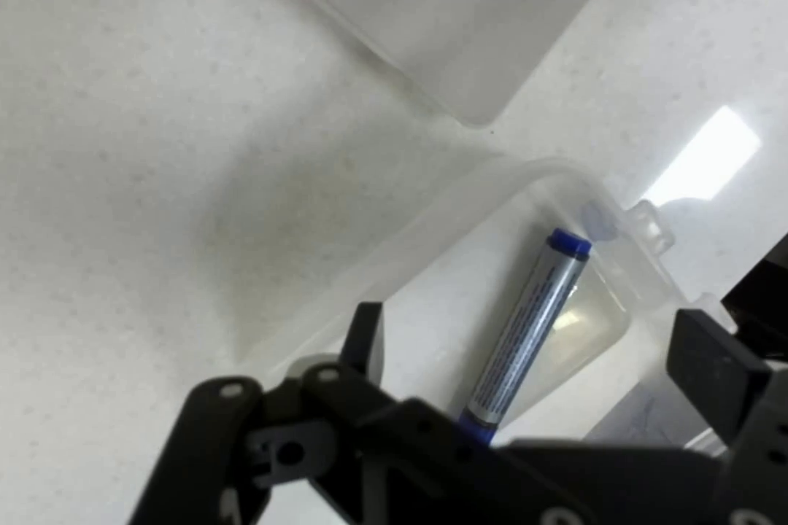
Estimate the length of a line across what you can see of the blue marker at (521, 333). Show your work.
Physical span ≈ 1.7 cm
Endpoints: (507, 326), (542, 343)
Span in pixels = √((542 − 507)² + (343 − 326)²) = 39 px
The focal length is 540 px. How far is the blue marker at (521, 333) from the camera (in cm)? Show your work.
Depth = focal length × physical span / span in pixels = 540 × 1.7 / 39 = 23.5 cm
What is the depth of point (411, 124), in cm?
21.5
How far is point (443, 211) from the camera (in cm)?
22.7
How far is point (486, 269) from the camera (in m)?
0.236
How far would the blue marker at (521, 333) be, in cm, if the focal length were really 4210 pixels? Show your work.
Depth = focal length × physical span / span in pixels = 4210 × 1.7 / 39 = 183.5 cm
